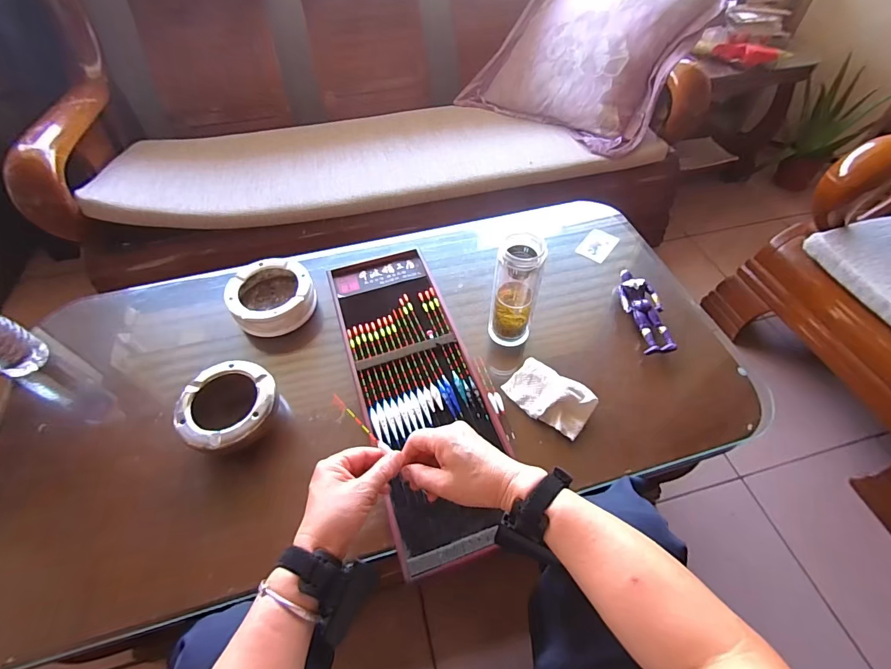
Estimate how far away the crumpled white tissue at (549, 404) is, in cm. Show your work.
Endpoints: (511, 375), (588, 420)
Real span ≈ 13.4 cm
Apparent span = √((588 - 511)² + (420 - 375)²) = 89 px
Focal length ≈ 420 px
Depth = focal length × real span / apparent span = 420 × 13.4 / 89 = 63.2 cm
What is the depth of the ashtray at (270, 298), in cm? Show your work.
Endpoints: (223, 298), (317, 298)
Real span ≈ 16.6 cm
Apparent span = 317 - 223 = 94 px
Depth = focal length × real span / apparent span = 420 × 16.6 / 94 = 74.2 cm
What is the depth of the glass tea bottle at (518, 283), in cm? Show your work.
Endpoints: (528, 233), (501, 346)
Real span ≈ 18.1 cm
Apparent span = √((528 - 501)² + (346 - 233)²) = 116 px
Depth = focal length × real span / apparent span = 420 × 18.1 / 116 = 65.5 cm
